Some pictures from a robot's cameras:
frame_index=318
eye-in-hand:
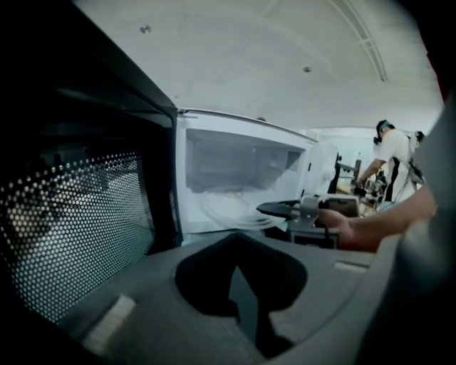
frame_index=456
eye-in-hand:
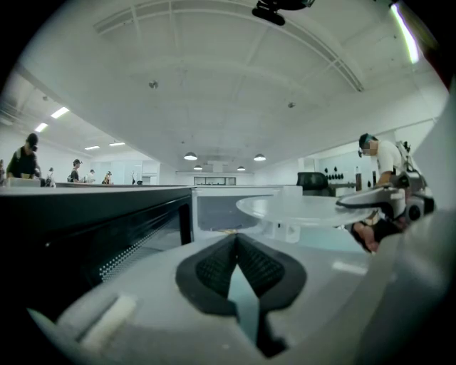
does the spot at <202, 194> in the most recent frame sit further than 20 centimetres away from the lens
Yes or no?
Yes

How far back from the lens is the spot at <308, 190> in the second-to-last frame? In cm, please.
28.0 centimetres or so.

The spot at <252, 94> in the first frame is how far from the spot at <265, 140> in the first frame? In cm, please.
Straight line: 394.2 centimetres.

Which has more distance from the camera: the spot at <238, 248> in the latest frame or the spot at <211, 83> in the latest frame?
Looks like the spot at <211, 83> in the latest frame.

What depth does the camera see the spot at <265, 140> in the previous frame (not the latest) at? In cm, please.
Estimated at 22.9 centimetres.

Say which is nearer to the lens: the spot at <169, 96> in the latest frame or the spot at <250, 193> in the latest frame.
the spot at <250, 193> in the latest frame

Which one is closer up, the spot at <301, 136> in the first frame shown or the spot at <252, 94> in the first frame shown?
the spot at <301, 136> in the first frame shown

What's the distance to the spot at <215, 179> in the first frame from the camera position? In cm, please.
I'd estimate 49.6 centimetres.

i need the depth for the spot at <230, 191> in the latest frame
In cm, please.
It's roughly 37.6 centimetres from the lens.

